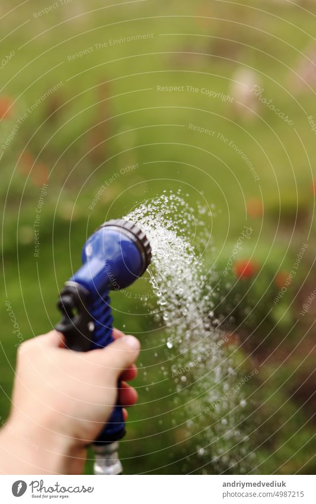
Prompt: How far is it from the spray head ring near (134, 237) over to pixel (158, 393)?
Response: roughly 28.4 centimeters

Prompt: Estimate the camera's range to the garden hose nozzle near (94, 310).
Response: roughly 74.5 centimeters

Prompt: Camera distance of pixel (184, 230)?
Response: roughly 86.3 centimeters

Prompt: How far do you reckon the garden hose nozzle near (94, 310) is from the nozzle handle near (89, 336)?
Response: roughly 2.3 centimeters

Prompt: Depth of pixel (58, 430) from the viewer?
Response: roughly 76.7 centimeters

Prompt: How far does the camera sit from the nozzle handle near (89, 336)?
Response: roughly 74.9 centimeters

Prompt: How far from pixel (184, 230) is pixel (58, 430)?
Response: roughly 22.6 centimeters

